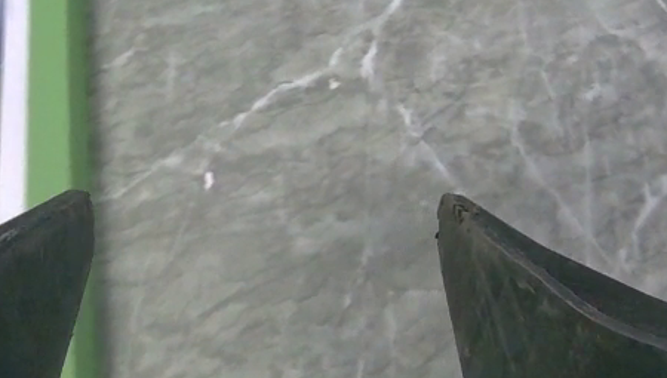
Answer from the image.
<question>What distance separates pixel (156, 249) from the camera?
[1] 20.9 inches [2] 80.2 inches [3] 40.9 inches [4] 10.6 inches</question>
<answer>4</answer>
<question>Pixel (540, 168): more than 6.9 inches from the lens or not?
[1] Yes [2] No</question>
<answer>1</answer>
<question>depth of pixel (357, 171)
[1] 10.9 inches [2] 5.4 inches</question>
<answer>1</answer>
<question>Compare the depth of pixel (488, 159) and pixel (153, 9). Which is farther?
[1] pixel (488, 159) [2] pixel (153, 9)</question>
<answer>2</answer>
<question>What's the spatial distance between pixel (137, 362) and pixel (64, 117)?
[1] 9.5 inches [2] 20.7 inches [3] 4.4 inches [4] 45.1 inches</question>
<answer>3</answer>
